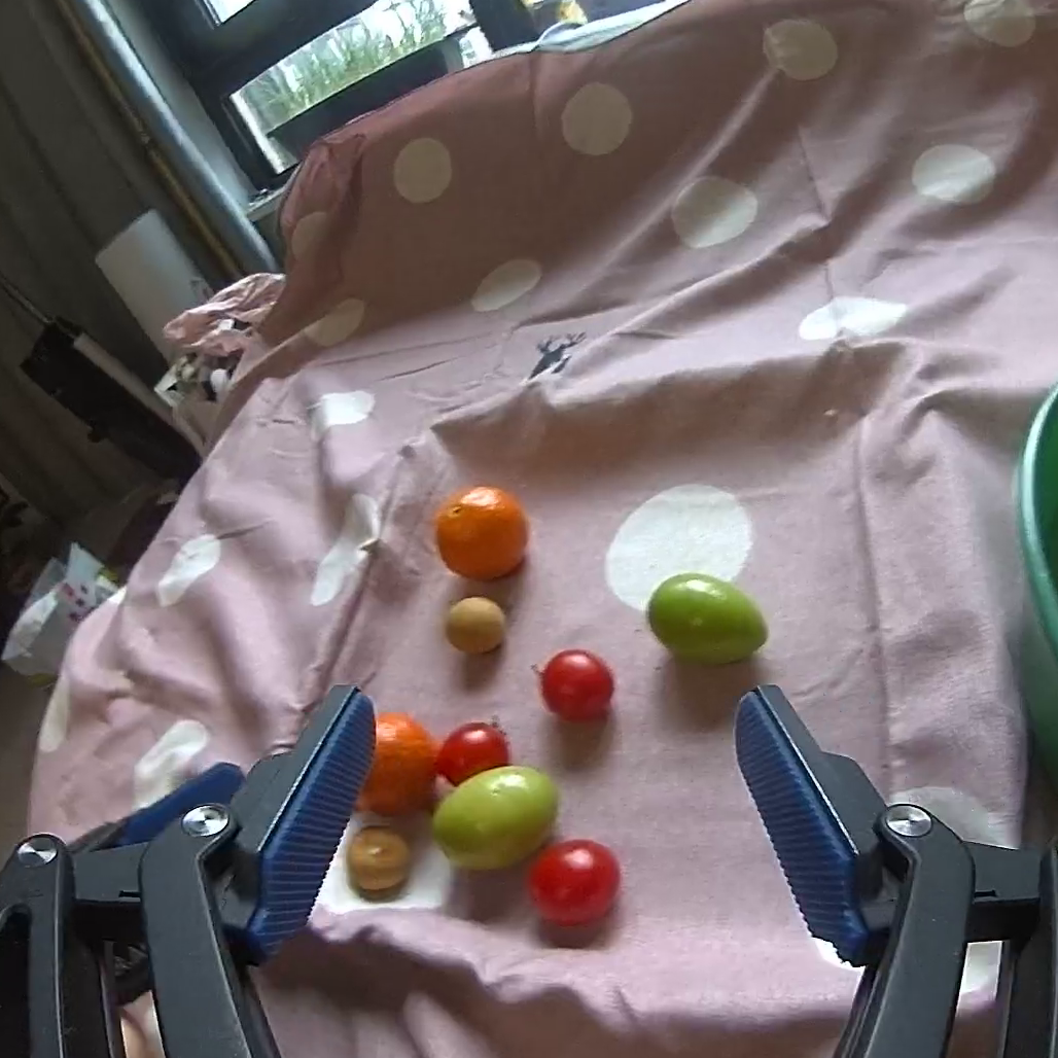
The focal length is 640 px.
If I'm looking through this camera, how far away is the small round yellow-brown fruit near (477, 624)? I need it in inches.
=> about 11.0 inches
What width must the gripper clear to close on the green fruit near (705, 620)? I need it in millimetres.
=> about 41 millimetres
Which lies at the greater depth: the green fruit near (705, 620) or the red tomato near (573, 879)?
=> the green fruit
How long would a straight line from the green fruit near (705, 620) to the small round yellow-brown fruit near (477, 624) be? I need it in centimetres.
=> about 10.6 centimetres
